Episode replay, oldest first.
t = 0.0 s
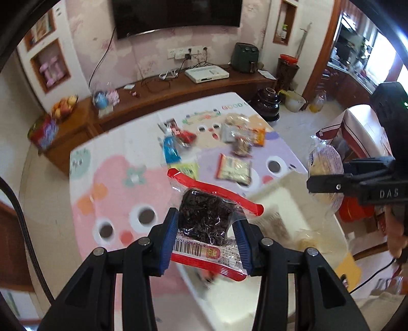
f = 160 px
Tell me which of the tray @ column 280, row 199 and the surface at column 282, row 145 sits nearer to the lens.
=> The tray @ column 280, row 199.
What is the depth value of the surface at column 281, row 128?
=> 1415 mm.
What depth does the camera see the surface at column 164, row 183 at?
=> 364 mm.
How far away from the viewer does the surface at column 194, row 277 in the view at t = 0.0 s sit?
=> 218 mm.
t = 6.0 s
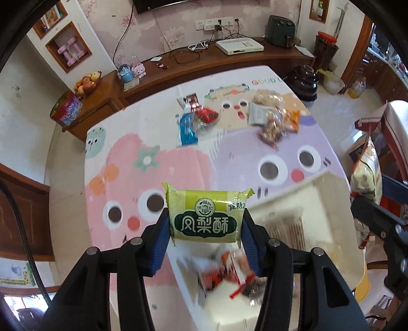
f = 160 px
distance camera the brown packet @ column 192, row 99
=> 370 mm.
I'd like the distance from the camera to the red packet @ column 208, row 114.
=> 324 mm.
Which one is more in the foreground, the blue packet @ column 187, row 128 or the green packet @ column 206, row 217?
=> The green packet.
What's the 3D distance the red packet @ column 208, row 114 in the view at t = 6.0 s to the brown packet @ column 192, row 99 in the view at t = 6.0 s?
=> 85 mm.
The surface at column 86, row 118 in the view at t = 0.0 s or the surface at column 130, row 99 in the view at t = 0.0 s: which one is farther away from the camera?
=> The surface at column 130, row 99 in the view at t = 0.0 s.
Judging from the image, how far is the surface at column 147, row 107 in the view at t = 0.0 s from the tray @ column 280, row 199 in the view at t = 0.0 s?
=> 1065 mm.
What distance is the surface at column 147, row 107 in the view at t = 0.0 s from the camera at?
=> 1038 mm.
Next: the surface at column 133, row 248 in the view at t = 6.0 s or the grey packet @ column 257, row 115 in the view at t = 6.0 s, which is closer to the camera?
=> The surface at column 133, row 248 in the view at t = 6.0 s.
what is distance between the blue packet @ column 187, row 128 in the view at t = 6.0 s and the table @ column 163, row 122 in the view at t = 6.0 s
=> 87 mm.
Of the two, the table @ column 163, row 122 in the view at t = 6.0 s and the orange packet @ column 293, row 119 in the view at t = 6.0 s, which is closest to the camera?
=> The orange packet.
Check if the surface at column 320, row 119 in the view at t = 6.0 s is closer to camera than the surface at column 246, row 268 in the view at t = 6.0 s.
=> No.
